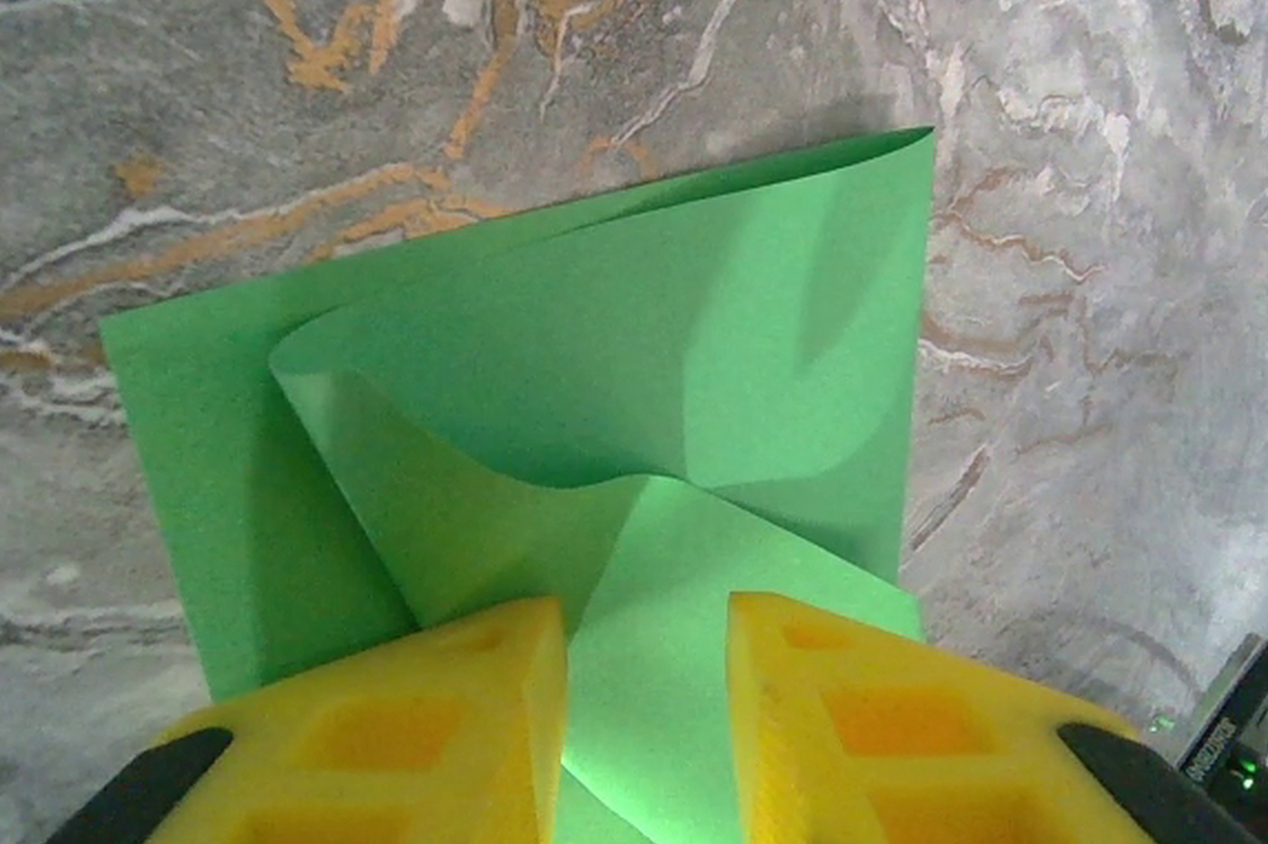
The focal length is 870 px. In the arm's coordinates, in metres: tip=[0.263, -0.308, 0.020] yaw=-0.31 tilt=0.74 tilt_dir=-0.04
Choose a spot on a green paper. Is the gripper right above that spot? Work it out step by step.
Green paper: pixel (570, 426)
Where the gripper would land: (619, 630)
Gap right in the image: about -0.006 m
Gap up in the image: about 0.025 m
Image right, in the arm's axes = (cos(yaw), sin(yaw)) = (cos(-0.31), sin(-0.31)) = (0.952, -0.305)
Image up, in the arm's axes = (-sin(yaw), cos(yaw)) = (0.305, 0.952)
Move = gap right * image right + gap up * image up = -0.006 * (0.952, -0.305) + 0.025 * (0.305, 0.952) = (0.002, 0.026) m
Goal = tip + move = (0.263, -0.308) + (0.002, 0.026) = (0.265, -0.282) m
Length of the move = sqrt(0.002^2 + 0.026^2) = 0.026 m
Lined up (within 0.02 m)? 0.026 >= 0.02, so no
